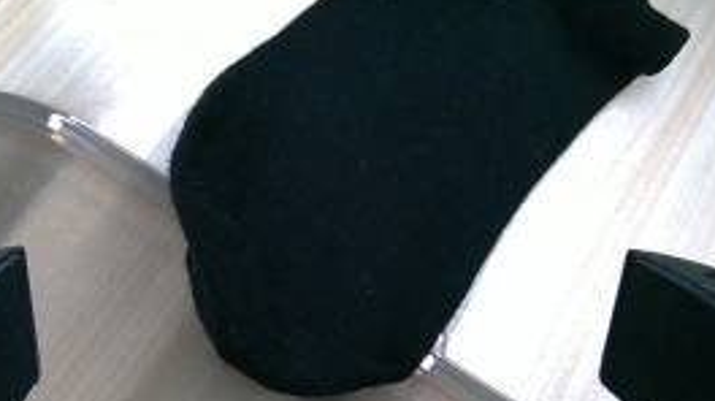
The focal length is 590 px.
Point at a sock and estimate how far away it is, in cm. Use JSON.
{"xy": [369, 144], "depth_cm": 15.9}
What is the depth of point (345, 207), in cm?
15.3
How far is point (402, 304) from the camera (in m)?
0.149
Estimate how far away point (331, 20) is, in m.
0.167
